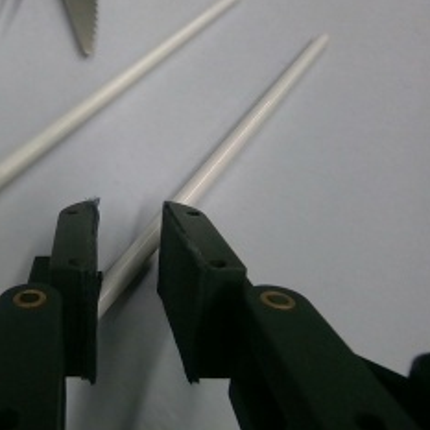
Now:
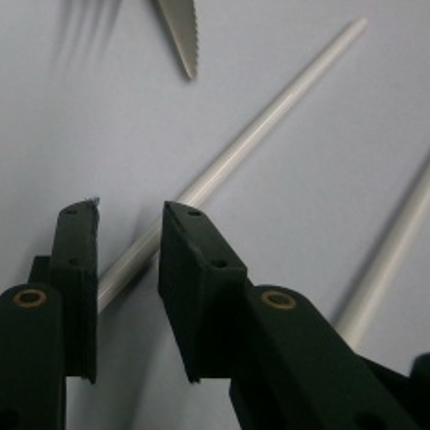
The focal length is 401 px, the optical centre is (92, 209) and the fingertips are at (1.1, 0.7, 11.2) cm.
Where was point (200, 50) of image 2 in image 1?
[98, 28]
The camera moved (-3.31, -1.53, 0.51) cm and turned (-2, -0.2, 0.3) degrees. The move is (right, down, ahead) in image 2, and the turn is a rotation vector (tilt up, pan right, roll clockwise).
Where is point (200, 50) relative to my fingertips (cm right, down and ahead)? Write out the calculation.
Match in image 1: (98, 28)
Lens distortion: small
With the camera's turn undone = (98, 28) rotated by (2, 0.2, -0.3) degrees = (99, 11)
Disparity in x = 99 - 200 = -101 px
Pixels from centre = 99 - 92 = 7 px
Depth = (focal length * move right - pixels from centre * move ahead) / disparity = (401 * (-3.31) - 7 * 0.51) / (-101) = (-1327.31 - 3.57) / (-101) = -1330.88 / (-101) = 13.2 cm
Right of the camera = (x - centre x) * depth / focal length = (200 - 92) * 13.2 / 401 = 3.6 cm
Down from the camera = (y - centre y) * depth / focal length = (50 - 209) * 13.2 / 401 = -5.2 cm
From the fingertips = (right, down, depth) - fingertips = (3.6, -5.2, 13.2) - (1.1, 0.7, 11.2) = (2.5, -5.9, 2.0) cm
Would the fingertips close on that exact spot? no
